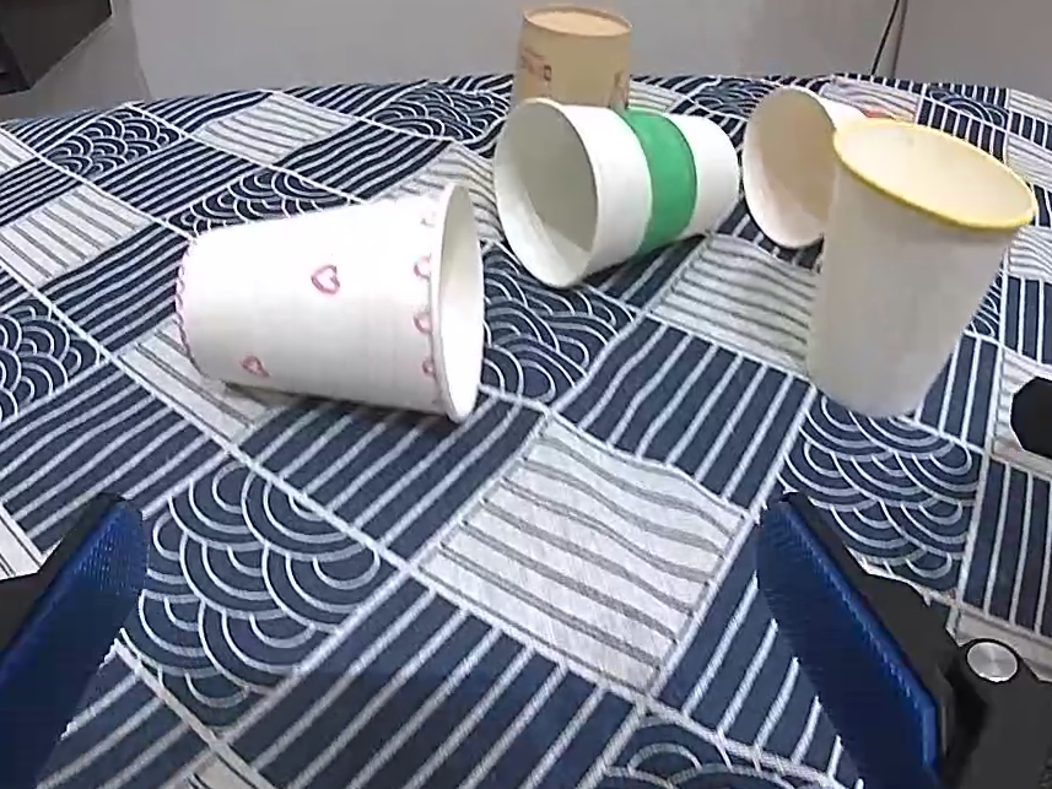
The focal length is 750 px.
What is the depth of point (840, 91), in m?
0.490
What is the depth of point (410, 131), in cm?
42.9
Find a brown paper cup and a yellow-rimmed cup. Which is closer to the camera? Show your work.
Brown paper cup: pixel (575, 57), depth ≈ 31.7 cm
Yellow-rimmed cup: pixel (929, 212), depth ≈ 18.5 cm
Compare the depths: 18.5 < 31.7
Closer: yellow-rimmed cup
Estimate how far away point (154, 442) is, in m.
0.237
